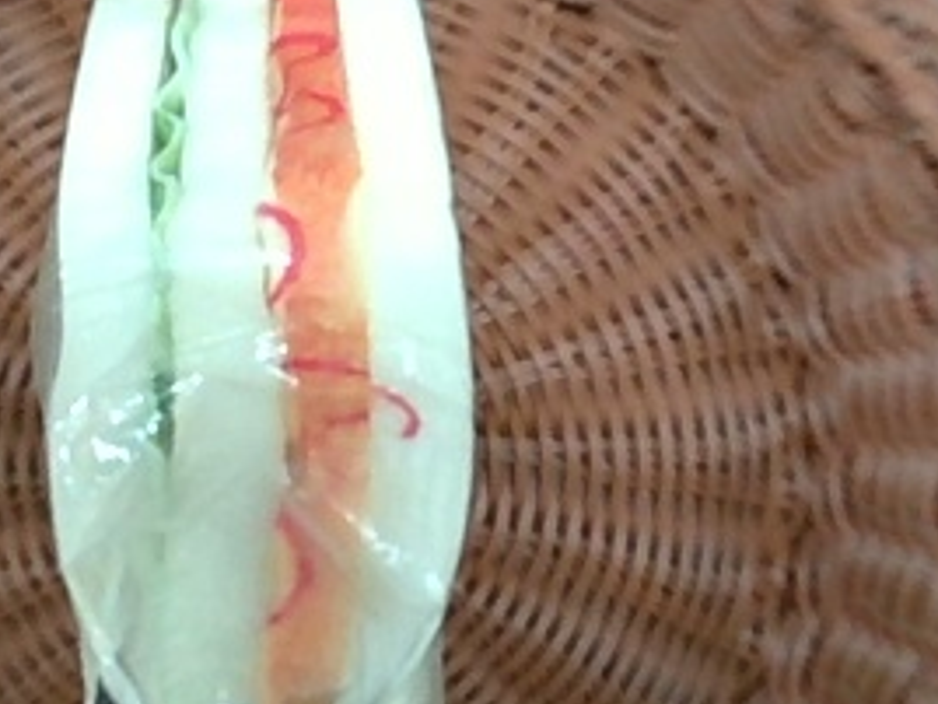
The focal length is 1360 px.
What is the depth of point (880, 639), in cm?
26.3
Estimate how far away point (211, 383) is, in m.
0.15
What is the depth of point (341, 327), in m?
0.15
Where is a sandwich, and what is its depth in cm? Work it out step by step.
Pixel: (271, 422)
Opposite edges: (56, 539), (471, 504)
Span in the image = sqrt((471 - 56)^2 + (539 - 504)^2) = 416 px
Physical span ≈ 4.4 cm
Distance from the camera = focal length * physical span / span in the image = 1360 * 4.4 / 416 = 14.4 cm
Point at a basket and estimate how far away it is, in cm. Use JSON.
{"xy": [698, 316], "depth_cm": 27.7}
